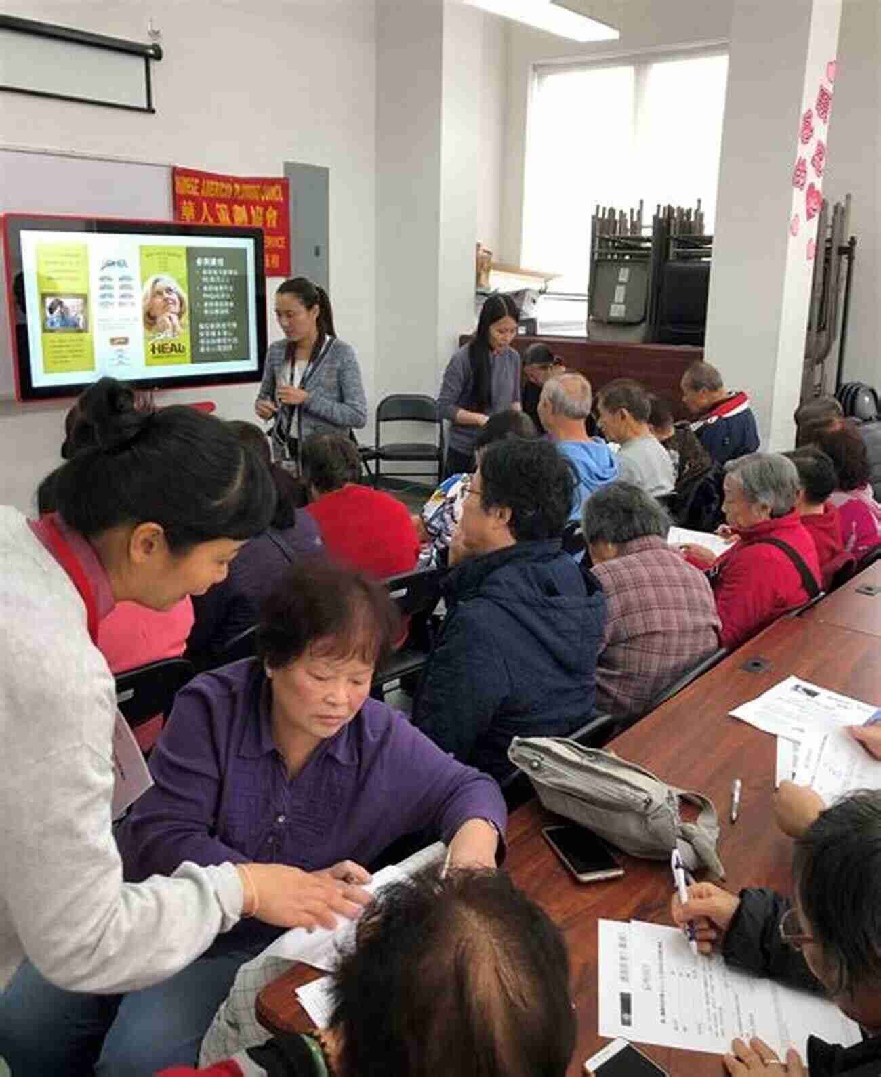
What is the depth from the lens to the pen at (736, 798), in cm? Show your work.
Opposite edges: (737, 778), (733, 823)
True size parallel to the image plane ≈ 7.6 cm
Apparent size = √((737 − 733)² + (823 − 778)²) = 45 px
Focal length ≈ 950 px
Depth = focal length × true size ÷ apparent size = 950 × 7.6 ÷ 45 = 160.4 cm
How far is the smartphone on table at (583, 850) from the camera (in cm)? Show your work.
Opposite edges: (542, 830), (622, 874)
True size parallel to the image plane ≈ 13.6 cm
Apparent size = √((622 − 542)² + (874 − 830)²) = 91 px
Depth = focal length × true size ÷ apparent size = 950 × 13.6 ÷ 91 = 142.0 cm
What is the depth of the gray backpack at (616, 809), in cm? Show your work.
Opposite edges: (508, 750), (719, 851)
True size parallel to the image plane ≈ 34.7 cm
Apparent size = √((719 − 508)² + (851 − 750)²) = 234 px
Depth = focal length × true size ÷ apparent size = 950 × 34.7 ÷ 234 = 140.9 cm
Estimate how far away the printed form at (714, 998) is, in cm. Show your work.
Opposite edges: (597, 995), (860, 1033)
True size parallel to the image plane ≈ 32.4 cm
Apparent size = √((860 − 597)² + (1033 − 995)²) = 266 px
Depth = focal length × true size ÷ apparent size = 950 × 32.4 ÷ 266 = 115.7 cm
